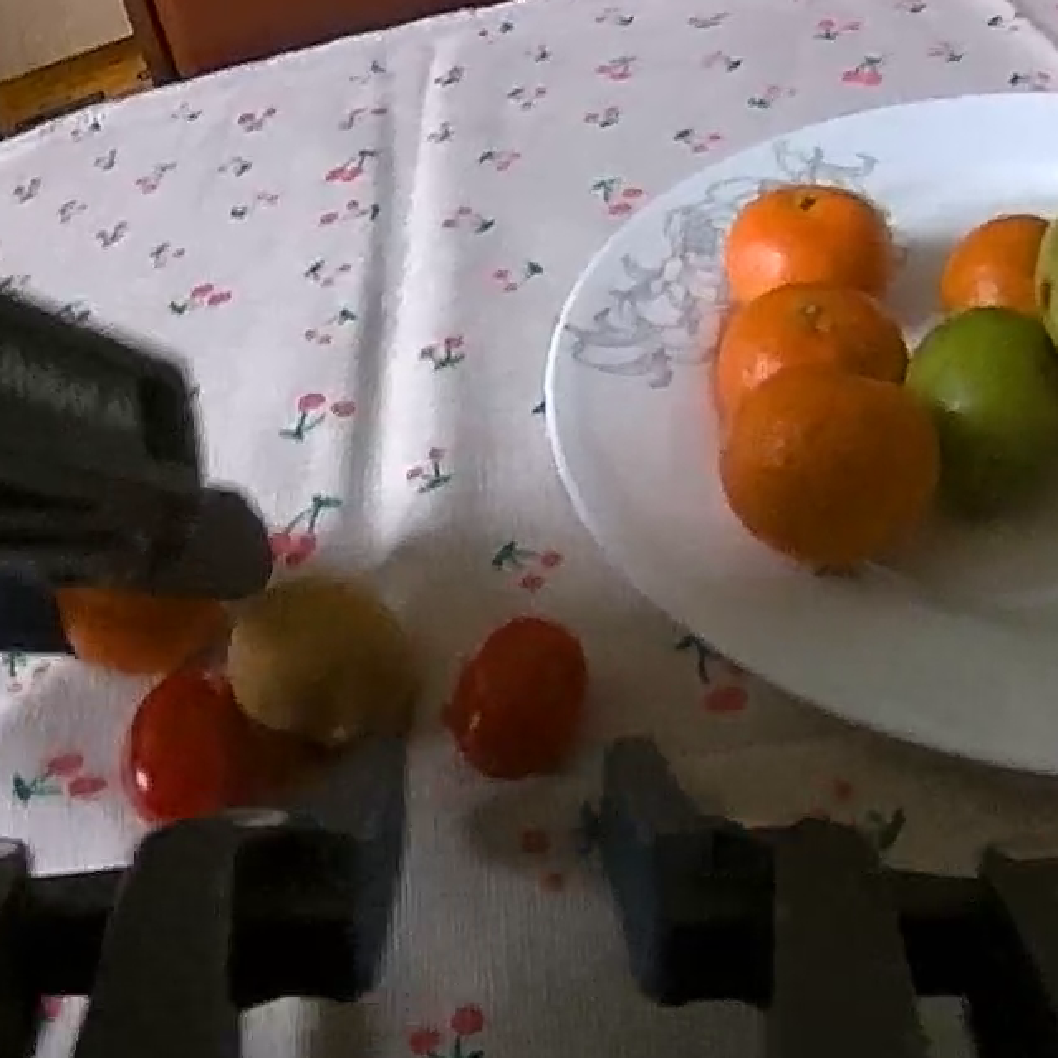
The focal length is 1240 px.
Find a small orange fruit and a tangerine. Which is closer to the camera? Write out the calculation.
Small orange fruit: pixel (828, 456), depth ~ 16.6 cm
Tangerine: pixel (802, 328), depth ~ 19.4 cm
Depths: 16.6 < 19.4
Closer to the camera: small orange fruit
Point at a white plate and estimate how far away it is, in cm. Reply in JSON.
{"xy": [1040, 643], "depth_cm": 16.1}
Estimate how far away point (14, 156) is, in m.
0.420
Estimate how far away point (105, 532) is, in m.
0.131
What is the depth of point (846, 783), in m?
0.160
